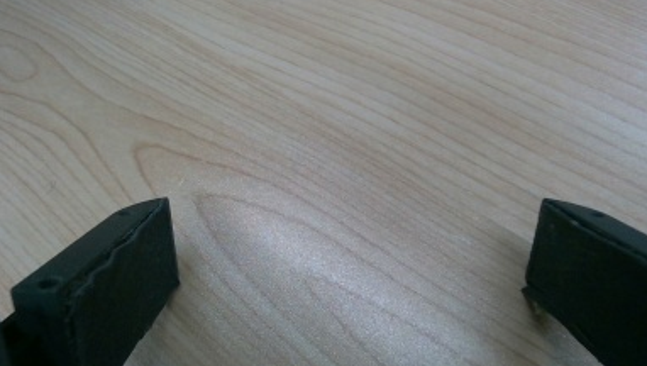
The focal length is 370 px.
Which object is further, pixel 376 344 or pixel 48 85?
pixel 48 85

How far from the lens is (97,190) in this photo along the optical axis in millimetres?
106

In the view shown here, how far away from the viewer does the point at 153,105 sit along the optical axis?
0.395 feet

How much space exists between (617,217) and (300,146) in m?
0.092

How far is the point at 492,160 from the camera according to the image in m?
0.112

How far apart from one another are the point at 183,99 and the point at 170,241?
0.059 meters

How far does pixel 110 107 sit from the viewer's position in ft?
0.395

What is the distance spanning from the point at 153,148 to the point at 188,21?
57 millimetres

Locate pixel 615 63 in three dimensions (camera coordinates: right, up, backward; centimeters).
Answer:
(10.2, 4.2, -13.0)

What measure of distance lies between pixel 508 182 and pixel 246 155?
0.078m

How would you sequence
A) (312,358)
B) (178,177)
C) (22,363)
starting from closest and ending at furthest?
(22,363)
(312,358)
(178,177)

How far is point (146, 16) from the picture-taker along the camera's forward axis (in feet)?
0.463

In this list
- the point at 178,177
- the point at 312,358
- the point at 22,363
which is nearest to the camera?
the point at 22,363

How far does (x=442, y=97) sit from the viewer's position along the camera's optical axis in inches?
4.83

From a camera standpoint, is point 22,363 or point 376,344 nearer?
point 22,363

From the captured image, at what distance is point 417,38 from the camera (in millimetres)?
136

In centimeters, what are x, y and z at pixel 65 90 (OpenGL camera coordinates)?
(-8.8, 3.1, -12.4)

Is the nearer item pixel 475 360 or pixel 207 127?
pixel 475 360

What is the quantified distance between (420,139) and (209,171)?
65mm

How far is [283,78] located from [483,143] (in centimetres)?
6.8

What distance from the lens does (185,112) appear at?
0.119 m

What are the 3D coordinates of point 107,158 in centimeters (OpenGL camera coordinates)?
(-6.6, 0.8, -11.1)

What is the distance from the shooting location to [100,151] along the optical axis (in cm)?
11.3
